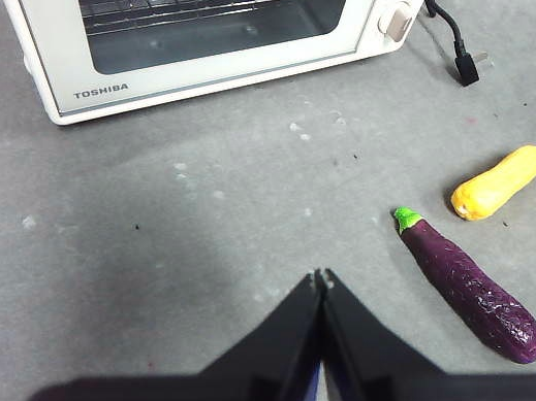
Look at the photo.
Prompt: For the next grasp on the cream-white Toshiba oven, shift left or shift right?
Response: Left.

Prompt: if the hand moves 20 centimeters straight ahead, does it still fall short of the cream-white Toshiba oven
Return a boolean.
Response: True

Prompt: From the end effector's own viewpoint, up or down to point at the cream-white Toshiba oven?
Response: Up.

